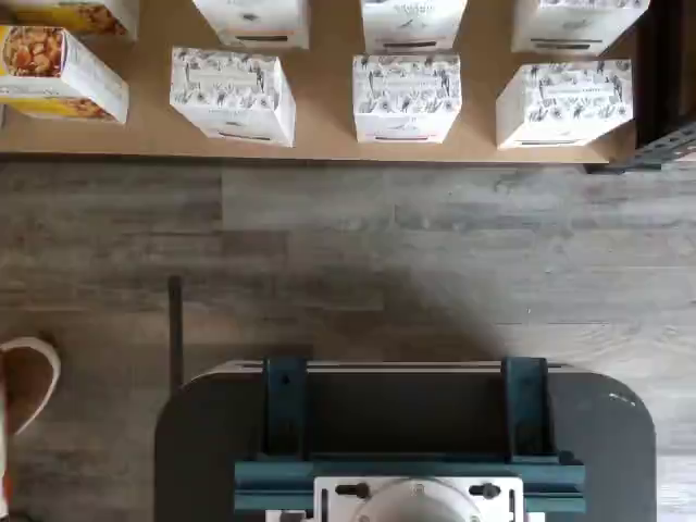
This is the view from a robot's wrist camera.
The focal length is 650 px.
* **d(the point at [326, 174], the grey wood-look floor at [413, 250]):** 17.9 centimeters.
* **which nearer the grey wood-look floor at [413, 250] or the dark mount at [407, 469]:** The dark mount.
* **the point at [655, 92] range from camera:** 89.6 centimeters.
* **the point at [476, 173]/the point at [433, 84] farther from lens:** The point at [476, 173].
